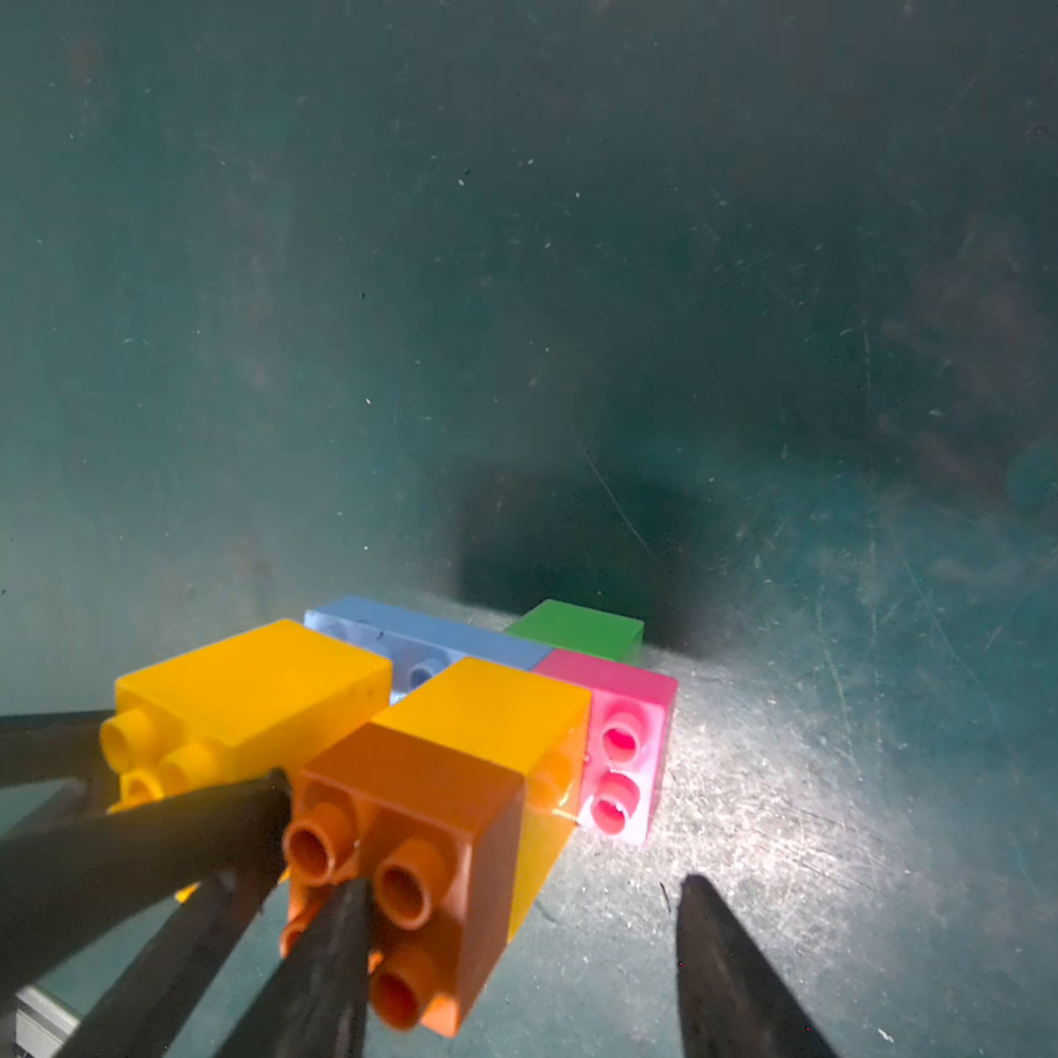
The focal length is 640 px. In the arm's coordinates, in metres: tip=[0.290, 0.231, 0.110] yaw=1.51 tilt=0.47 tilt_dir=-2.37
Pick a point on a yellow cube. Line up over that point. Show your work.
Yellow cube: pixel (225, 715)
Spot straight below the gripper: (508, 922)
Error right in the image ≈ -0.047 m
Error up in the image ≈ 0.026 m
Image right, in the arm's axes = (cos(yaw), sin(yaw)) = (cos(1.51), sin(1.51)) = (0.061, 0.998)
Image up, in the arm's axes = (-sin(yaw), cos(yaw)) = (-0.998, 0.061)
Move = error right × image right + error up × image up = -0.047 × (0.061, 0.998) + 0.026 × (-0.998, 0.061) = (-0.029, -0.045) m
Goal = tip + move = (0.290, 0.231) + (-0.029, -0.045) = (0.261, 0.186) m
Distance to move = √((-0.029)² + (-0.045)²) = 0.054 m
Lined up already (within 0.02 m)? 0.054 ≥ 0.02, so no
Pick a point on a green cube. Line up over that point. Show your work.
Green cube: pixel (560, 624)
Spot straight below the gripper: (508, 922)
Error right in the image ≈ -0.015 m (measured parallel to the ground, though from here the point appears right of the landing spot)
Error up in the image ≈ 0.023 m
Image right, in the arm's axes = (cos(yaw), sin(yaw)) = (cos(1.51), sin(1.51)) = (0.061, 0.998)
Image up, in the arm's axes = (-sin(yaw), cos(yaw)) = (-0.998, 0.061)
Move = error right × image right + error up × image up = -0.015 × (0.061, 0.998) + 0.023 × (-0.998, 0.061) = (-0.024, -0.014) m
Goal = tip + move = (0.290, 0.231) + (-0.024, -0.014) = (0.266, 0.217) m
Distance to move = √((-0.024)² + (-0.014)²) = 0.028 m
Lined up already (within 0.02 m)? 0.028 ≥ 0.02, so no
